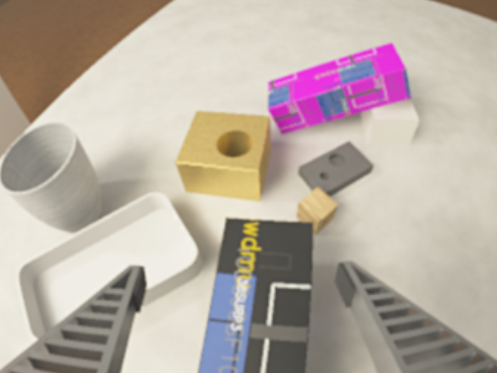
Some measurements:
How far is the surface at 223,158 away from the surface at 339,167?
13.1 cm
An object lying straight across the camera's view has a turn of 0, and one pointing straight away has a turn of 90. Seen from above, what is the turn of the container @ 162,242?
33 deg
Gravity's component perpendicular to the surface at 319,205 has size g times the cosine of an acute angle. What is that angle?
0 deg
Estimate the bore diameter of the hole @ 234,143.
3.8 cm
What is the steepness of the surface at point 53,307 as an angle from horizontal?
0 deg
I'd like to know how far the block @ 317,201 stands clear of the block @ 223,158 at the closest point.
4.3 cm
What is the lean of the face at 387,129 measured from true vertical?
0 deg
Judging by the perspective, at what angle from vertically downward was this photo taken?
35 deg
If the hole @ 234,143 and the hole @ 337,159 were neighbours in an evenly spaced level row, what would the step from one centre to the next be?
11.2 cm
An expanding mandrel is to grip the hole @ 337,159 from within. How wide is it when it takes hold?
1.9 cm
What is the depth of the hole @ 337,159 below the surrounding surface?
0.7 cm
